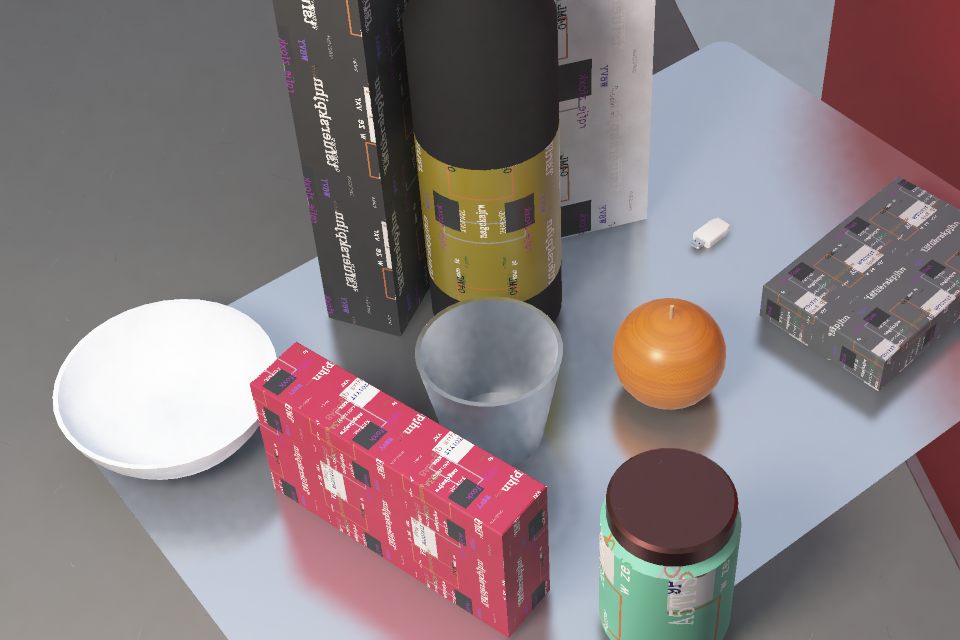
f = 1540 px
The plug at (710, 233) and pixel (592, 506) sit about 24 cm from each other.
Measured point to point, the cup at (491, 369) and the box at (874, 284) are 25 cm apart.
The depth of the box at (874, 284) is 99 cm.
